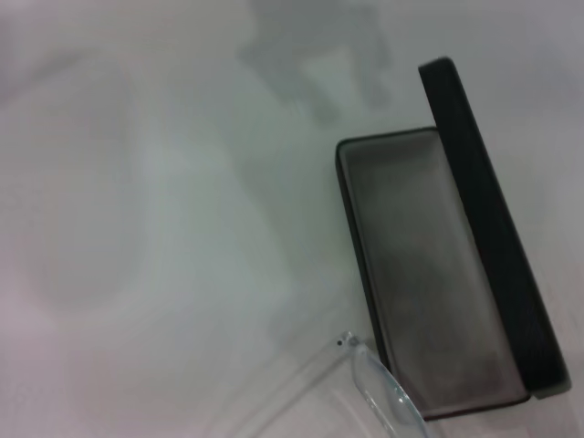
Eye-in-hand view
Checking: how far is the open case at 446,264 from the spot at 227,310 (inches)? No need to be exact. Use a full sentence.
The distance from the open case at 446,264 to the spot at 227,310 is 5 inches.

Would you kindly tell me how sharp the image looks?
Somewhat blurry and soft.

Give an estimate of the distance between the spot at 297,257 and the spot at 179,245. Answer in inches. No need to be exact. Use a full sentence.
Measured in 3D, the distance from the spot at 297,257 to the spot at 179,245 is 3 inches.

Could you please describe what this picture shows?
A dark rectangular case with a grey interior sits open on a pale surface, with a clear plastic item partly in view at the bottom edge.

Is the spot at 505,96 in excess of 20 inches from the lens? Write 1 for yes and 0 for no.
0

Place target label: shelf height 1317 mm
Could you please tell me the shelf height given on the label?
1317 mm

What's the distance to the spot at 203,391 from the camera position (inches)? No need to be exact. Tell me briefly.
The depth at the spot at 203,391 is 11 inches.

